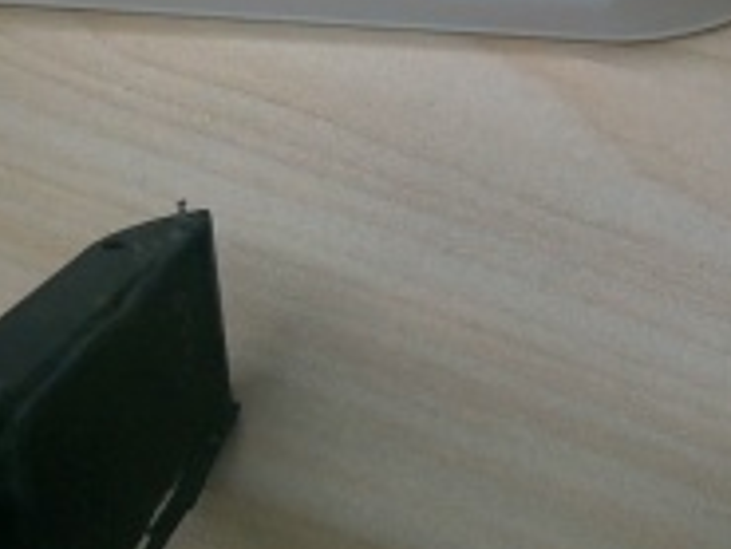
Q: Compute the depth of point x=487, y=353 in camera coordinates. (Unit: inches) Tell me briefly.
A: Maybe 4.1 inches.
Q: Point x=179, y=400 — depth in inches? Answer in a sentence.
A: Its depth is about 3.2 inches.
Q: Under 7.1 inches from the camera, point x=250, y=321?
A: Yes.
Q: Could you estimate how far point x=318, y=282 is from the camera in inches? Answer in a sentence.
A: I'd estimate 4.4 inches.
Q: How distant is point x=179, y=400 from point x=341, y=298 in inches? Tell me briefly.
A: ~1.2 inches
